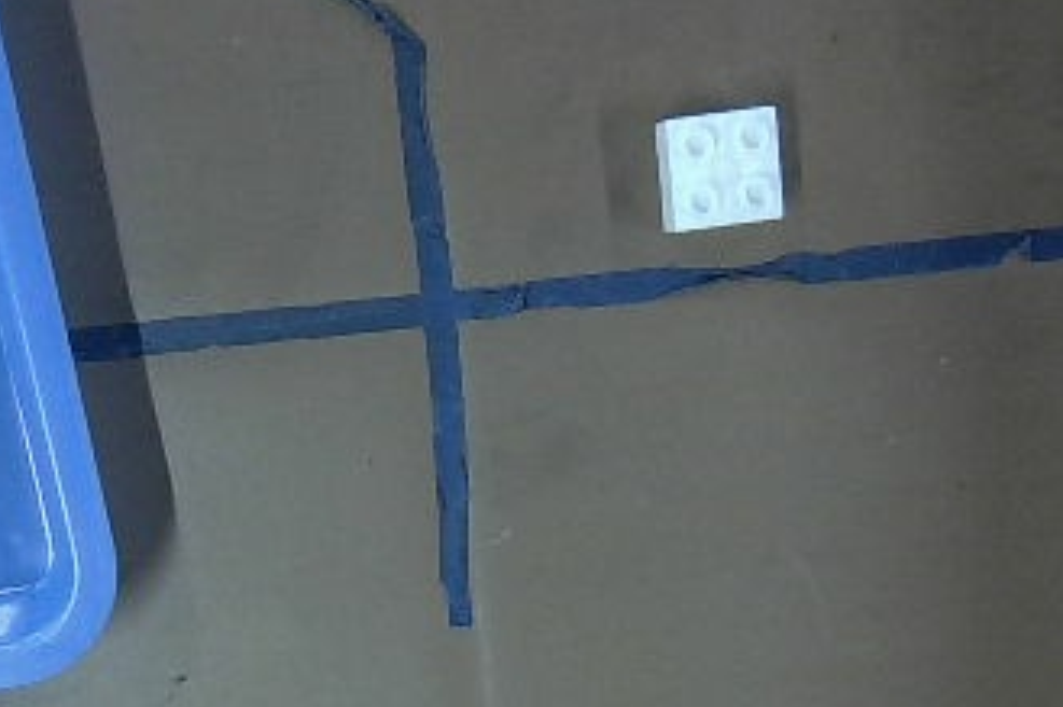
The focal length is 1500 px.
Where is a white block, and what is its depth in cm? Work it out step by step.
Location: (722, 159)
Endpoints: (659, 174), (781, 164)
Span in pixels = sqrt((781 - 659)^2 + (174 - 164)^2) = 122 px
True span ≈ 3.5 cm
Depth = focal length * true span / span in pixels = 1500 * 3.5 / 122 = 43.0 cm
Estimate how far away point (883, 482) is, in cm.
47.5
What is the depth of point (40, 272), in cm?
42.2
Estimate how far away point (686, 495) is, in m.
0.474
